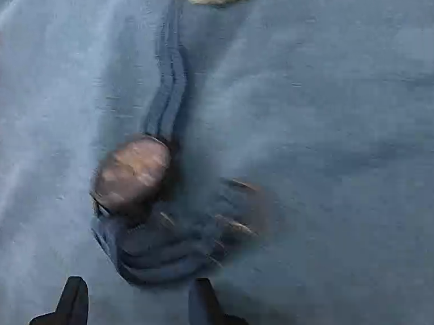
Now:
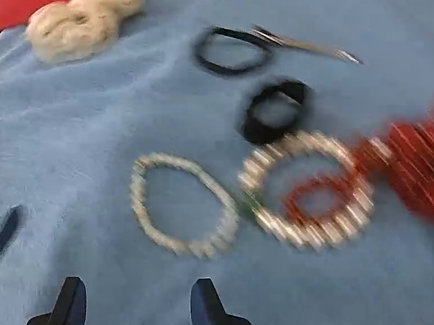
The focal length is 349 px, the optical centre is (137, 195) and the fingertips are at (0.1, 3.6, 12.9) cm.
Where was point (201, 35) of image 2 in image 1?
out of view
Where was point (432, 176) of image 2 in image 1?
out of view
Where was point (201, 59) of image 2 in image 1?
out of view
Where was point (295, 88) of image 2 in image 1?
out of view
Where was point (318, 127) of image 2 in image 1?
out of view
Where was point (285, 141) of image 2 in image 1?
out of view
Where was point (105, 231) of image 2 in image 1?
[153, 11]
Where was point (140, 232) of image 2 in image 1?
out of view
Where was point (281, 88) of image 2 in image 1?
out of view
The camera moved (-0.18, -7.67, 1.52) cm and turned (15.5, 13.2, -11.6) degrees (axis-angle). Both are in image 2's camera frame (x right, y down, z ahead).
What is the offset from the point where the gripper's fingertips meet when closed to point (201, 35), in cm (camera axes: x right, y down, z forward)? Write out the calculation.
Same point in image 1: out of view, so can't triangulate
Depth ~ 25.1 cm
Right of the camera ~ 5.1 cm
Down from the camera ~ -12.6 cm
Offset = (right, down, depth) - fingertips = (5.1, -12.6, 25.1) - (0.1, 3.6, 12.9) = (5.0, -16.2, 12.2) cm
If I closed now, would that point be between the fingertips? no
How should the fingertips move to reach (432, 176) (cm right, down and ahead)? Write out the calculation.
Same point in image 1: out of view, so can't triangulate
Depth ~ 12.3 cm
Right of the camera ~ 14.2 cm
Down from the camera ~ -0.9 cm
Offset = (right, down, depth) - fingertips = (14.2, -0.9, 12.3) - (0.1, 3.6, 12.9) = (14.1, -4.5, -0.6) cm
If I closed now, would that point be between the fingertips? no
